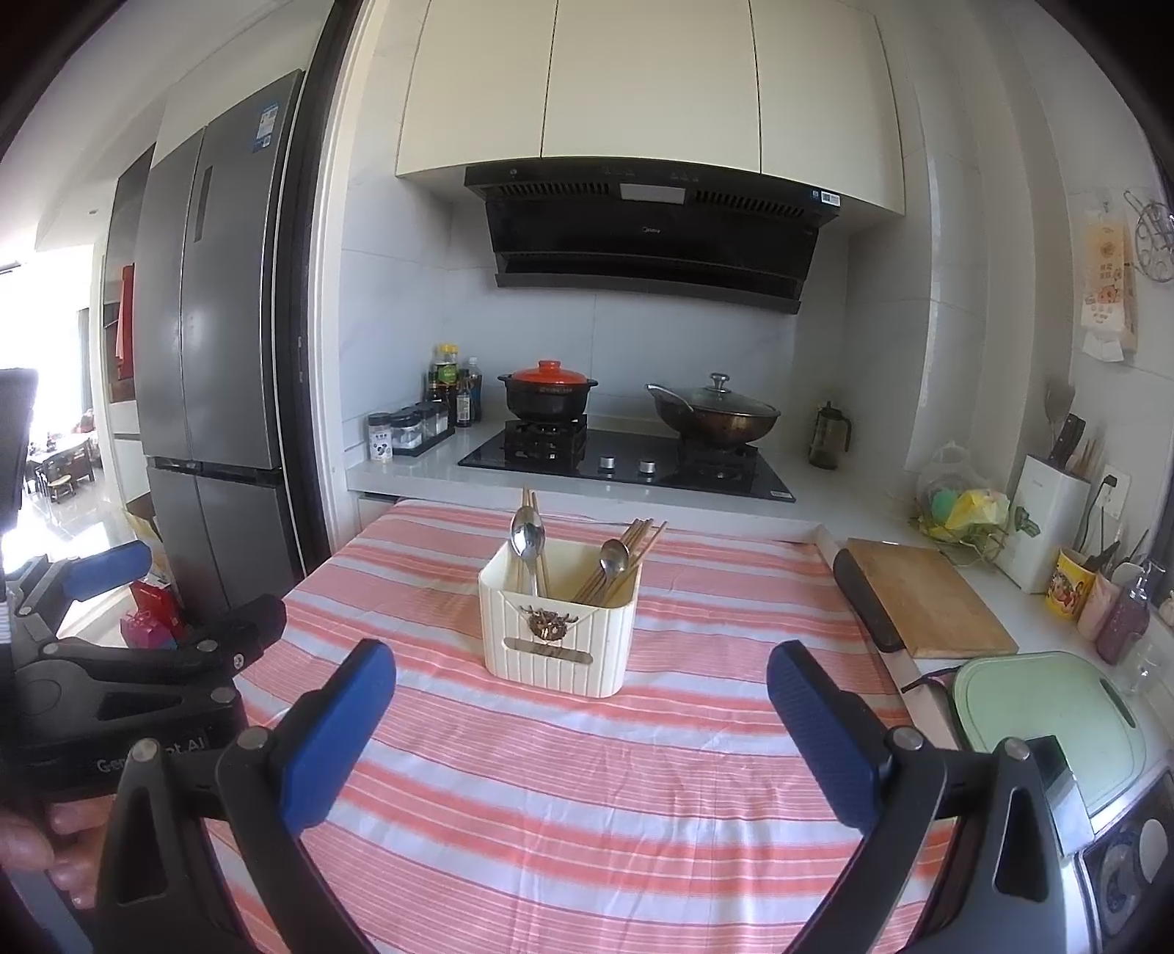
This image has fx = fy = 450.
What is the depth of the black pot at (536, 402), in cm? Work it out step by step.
True size ≈ 19.7 cm
Edge pixels: (506, 398), (586, 402)
Size in the image = √((586 - 506)² + (402 - 398)²) = 80 px
Depth = focal length · true size / size in the image = 450 · 19.7 / 80 = 110.8 cm
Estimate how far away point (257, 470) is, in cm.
90.8
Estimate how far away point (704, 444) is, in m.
1.024
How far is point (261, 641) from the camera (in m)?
0.121
